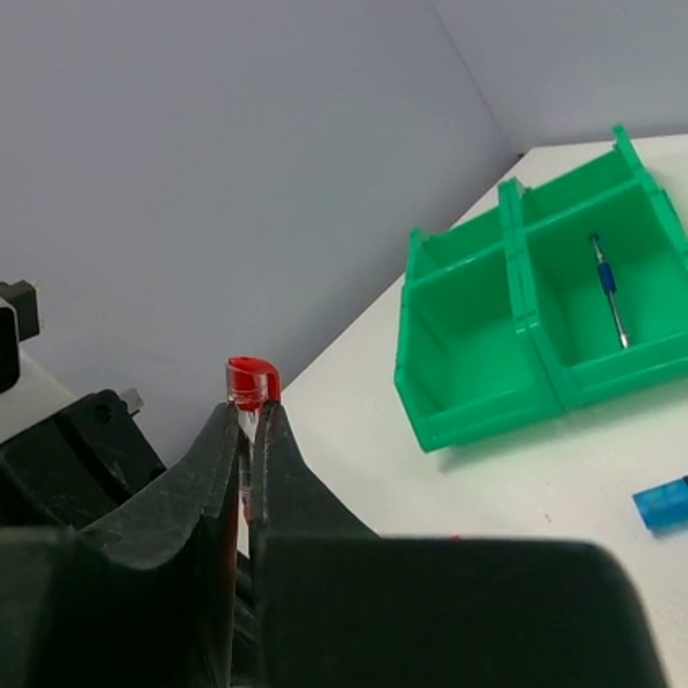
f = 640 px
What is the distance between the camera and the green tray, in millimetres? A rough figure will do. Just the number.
553

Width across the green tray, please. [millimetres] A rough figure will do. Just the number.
238

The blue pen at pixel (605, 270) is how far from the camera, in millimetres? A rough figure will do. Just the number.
541

